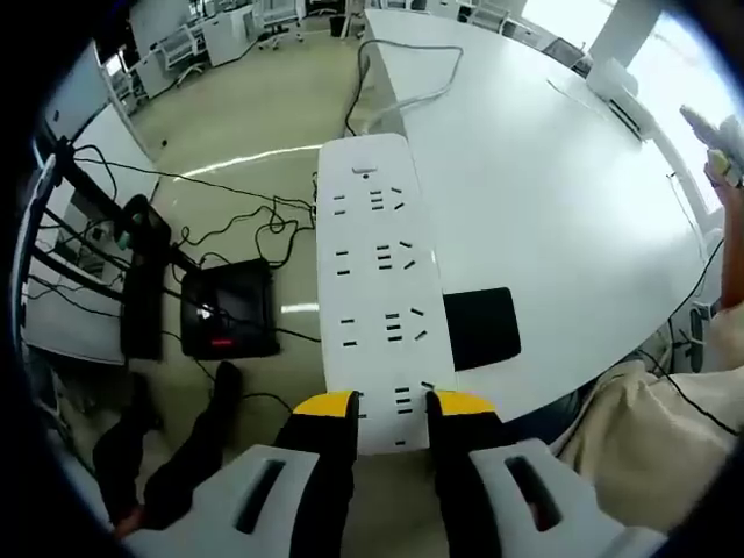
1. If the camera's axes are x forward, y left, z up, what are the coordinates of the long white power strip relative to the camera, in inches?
(5.6, 0.2, 0.0)
